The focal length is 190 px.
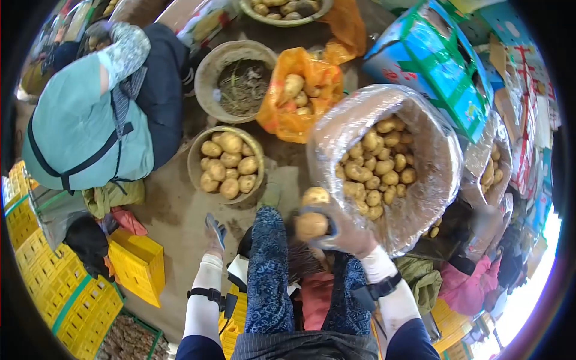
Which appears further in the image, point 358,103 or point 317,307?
point 317,307

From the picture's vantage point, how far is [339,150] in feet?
1.404

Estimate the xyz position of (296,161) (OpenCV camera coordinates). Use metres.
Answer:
(0.055, -0.051, 0.804)

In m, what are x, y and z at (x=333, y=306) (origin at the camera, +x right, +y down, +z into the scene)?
(0.169, 0.454, 0.489)

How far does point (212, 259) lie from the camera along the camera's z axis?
41.9cm

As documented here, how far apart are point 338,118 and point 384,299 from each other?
43.2 cm

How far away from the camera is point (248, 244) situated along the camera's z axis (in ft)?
2.623

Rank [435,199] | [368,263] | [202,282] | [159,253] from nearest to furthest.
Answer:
[368,263] → [202,282] → [435,199] → [159,253]

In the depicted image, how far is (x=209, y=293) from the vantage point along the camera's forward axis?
0.329 meters

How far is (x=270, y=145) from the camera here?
2.568ft

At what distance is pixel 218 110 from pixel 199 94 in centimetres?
9.6

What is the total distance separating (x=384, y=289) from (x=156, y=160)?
0.659m

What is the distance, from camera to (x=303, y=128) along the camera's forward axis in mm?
584

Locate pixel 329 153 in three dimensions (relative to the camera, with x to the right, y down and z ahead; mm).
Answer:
(110, -48, 436)

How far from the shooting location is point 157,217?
0.911 meters

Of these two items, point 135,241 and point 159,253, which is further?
point 159,253

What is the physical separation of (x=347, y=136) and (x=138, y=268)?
3.818 feet

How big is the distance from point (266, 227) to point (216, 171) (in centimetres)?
33.1

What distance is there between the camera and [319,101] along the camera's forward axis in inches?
22.66

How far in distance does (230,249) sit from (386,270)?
858 mm

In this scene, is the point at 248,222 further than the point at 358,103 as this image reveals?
Yes

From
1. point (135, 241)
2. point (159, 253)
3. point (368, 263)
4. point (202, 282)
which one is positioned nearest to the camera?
point (368, 263)

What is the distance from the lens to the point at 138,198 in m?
0.754
